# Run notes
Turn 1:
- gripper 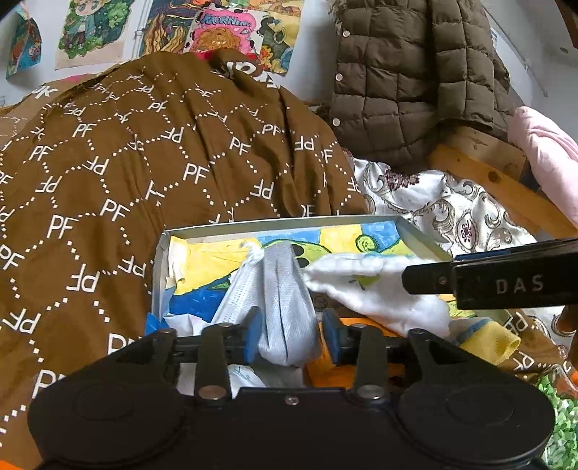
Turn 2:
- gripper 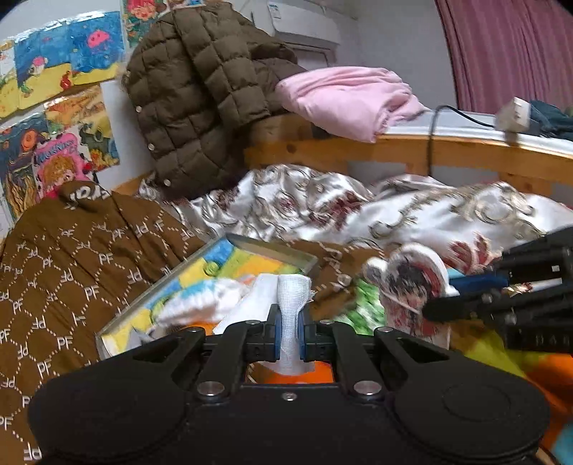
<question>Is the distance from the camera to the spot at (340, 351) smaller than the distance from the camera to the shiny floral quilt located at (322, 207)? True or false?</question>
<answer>true</answer>
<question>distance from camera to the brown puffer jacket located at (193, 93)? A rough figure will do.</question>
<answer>about 67 cm</answer>
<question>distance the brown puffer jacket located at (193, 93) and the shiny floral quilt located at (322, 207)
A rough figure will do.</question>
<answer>about 53 cm</answer>
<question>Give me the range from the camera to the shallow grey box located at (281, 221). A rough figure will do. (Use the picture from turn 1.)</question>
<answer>about 36 cm</answer>
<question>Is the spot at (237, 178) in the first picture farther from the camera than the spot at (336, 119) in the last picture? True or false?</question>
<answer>false</answer>
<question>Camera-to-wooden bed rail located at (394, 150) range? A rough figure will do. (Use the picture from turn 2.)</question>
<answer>about 49 cm</answer>
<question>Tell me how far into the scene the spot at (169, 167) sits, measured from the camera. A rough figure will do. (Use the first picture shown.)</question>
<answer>about 32 cm</answer>
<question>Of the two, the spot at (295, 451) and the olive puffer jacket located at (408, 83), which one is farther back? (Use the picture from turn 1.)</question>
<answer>the olive puffer jacket located at (408, 83)</answer>
